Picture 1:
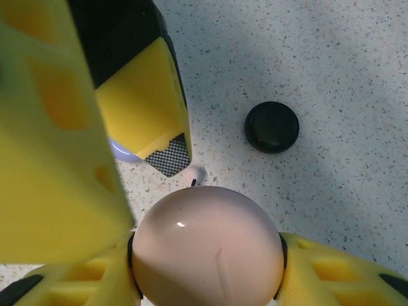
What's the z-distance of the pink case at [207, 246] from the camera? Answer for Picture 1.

6.9 centimeters

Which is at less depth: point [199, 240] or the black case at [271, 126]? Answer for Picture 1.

Point [199, 240]

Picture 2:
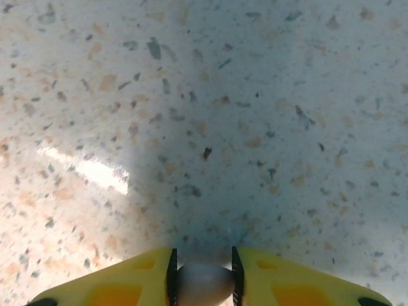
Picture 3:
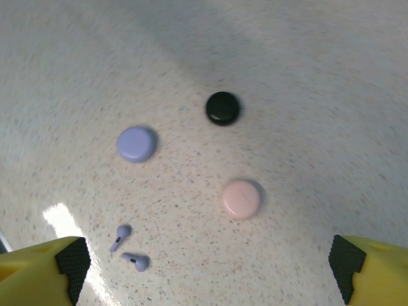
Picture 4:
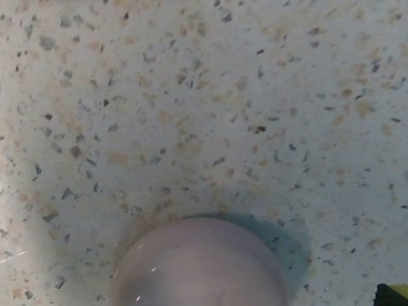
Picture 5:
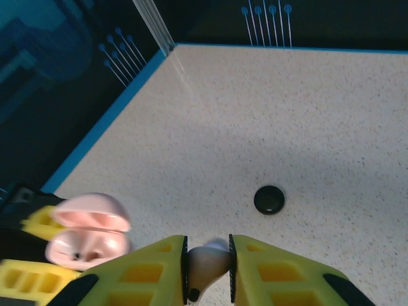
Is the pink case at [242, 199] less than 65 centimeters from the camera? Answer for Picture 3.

Yep

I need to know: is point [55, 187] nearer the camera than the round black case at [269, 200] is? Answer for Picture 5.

Nope

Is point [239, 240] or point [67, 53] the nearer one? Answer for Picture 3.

Point [239, 240]

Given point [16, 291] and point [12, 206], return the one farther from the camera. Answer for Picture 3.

Point [12, 206]

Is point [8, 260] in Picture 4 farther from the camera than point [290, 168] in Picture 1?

Nope

